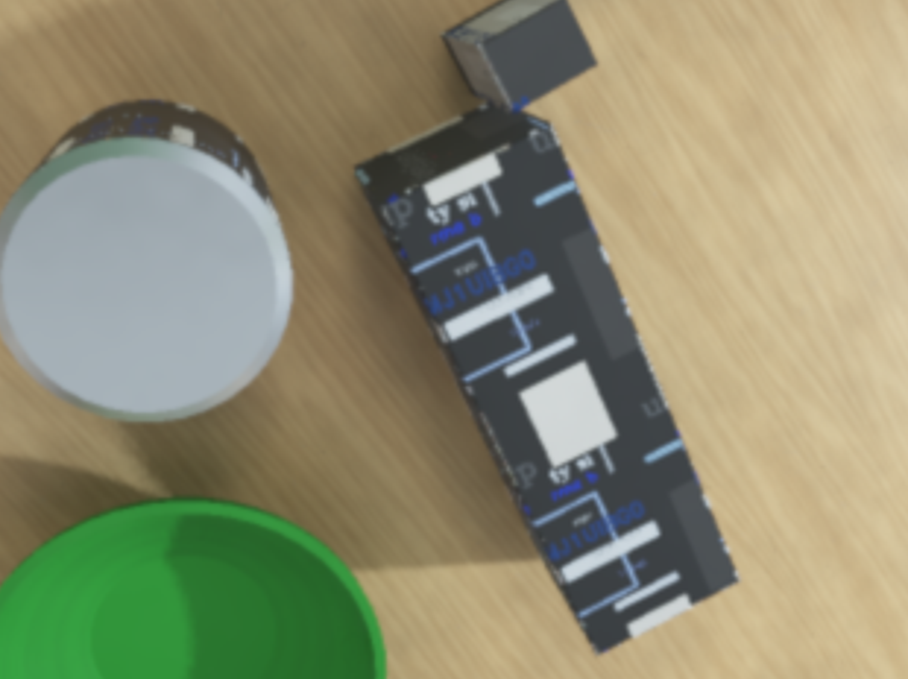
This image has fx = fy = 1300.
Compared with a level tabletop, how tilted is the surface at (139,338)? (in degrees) approx. 0 degrees
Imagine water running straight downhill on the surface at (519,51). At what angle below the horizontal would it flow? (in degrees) approx. 0 degrees
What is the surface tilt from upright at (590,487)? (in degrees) approx. 90 degrees
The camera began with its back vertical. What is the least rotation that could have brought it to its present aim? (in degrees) approx. 72 degrees
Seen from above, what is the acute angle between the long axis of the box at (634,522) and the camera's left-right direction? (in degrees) approx. 66 degrees
